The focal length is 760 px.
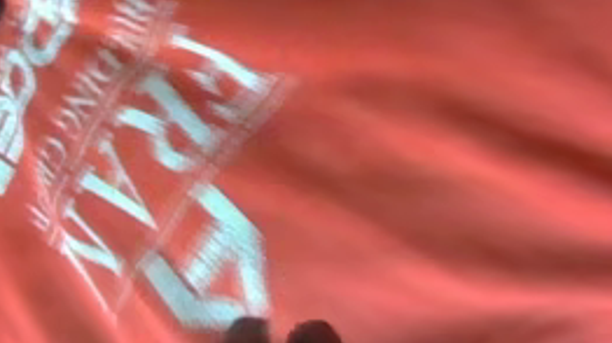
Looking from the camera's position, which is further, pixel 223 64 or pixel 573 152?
pixel 223 64

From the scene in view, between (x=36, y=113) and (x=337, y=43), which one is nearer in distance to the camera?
(x=337, y=43)

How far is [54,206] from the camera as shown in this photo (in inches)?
8.56

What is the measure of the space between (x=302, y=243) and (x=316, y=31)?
0.177 feet

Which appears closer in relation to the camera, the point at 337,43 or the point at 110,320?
the point at 337,43

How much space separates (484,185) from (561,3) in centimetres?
4.4

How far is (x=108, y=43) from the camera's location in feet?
0.645

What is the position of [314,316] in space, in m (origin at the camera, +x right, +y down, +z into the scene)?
(0.002, 0.036, 0.200)

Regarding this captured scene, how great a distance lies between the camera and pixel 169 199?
204mm

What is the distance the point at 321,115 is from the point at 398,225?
1.27 inches

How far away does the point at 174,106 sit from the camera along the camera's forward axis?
19.6 centimetres

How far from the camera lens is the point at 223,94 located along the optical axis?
191 millimetres

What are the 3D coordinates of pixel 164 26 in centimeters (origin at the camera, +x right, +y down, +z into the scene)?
(-3.6, -3.7, 19.0)

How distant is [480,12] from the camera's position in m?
0.165

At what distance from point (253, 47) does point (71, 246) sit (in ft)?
0.273

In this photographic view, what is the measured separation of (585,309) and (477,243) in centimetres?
2.7

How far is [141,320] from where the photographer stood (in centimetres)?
21.9

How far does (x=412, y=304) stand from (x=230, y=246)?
0.159ft

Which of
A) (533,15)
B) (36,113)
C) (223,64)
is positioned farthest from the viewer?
(36,113)

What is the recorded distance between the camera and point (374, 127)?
0.181 m

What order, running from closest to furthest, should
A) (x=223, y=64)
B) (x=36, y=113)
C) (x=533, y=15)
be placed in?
(x=533, y=15) < (x=223, y=64) < (x=36, y=113)

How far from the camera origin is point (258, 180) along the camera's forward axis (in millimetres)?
195

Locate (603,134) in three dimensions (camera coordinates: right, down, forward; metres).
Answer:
(0.064, -0.008, 0.165)
